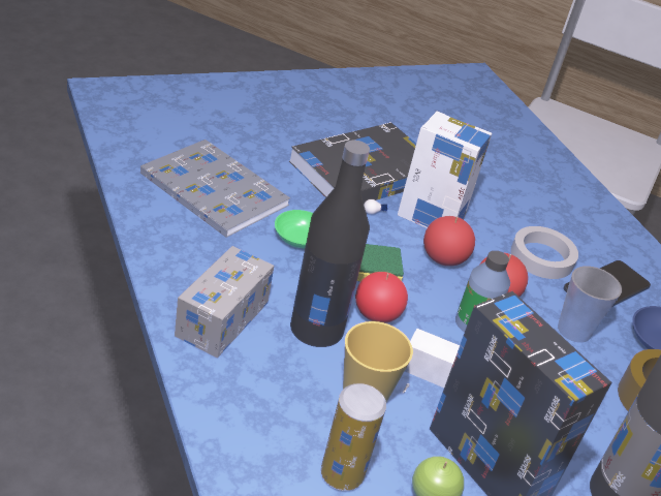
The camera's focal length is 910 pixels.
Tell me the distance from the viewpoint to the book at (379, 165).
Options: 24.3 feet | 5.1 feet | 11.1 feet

5.1 feet

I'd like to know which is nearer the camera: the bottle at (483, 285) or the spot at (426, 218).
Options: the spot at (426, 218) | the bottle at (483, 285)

the bottle at (483, 285)

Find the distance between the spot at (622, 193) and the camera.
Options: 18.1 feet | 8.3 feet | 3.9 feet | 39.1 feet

8.3 feet

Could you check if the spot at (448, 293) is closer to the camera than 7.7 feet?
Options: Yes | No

Yes

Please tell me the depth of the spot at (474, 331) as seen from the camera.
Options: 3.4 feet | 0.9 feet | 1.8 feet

3.4 feet

